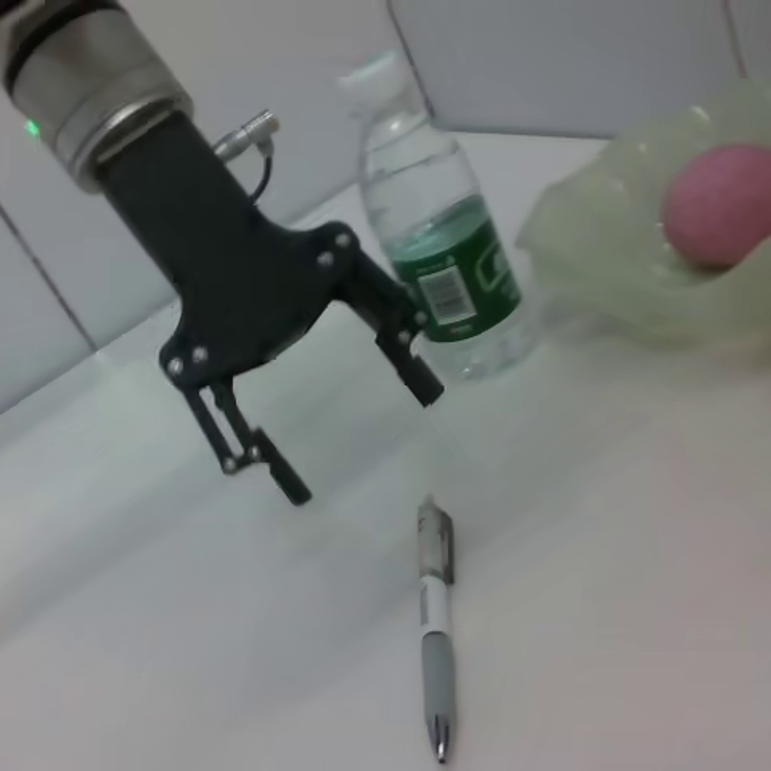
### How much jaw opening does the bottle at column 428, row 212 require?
56 millimetres

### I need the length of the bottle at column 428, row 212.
175 millimetres

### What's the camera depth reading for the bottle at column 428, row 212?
498 millimetres

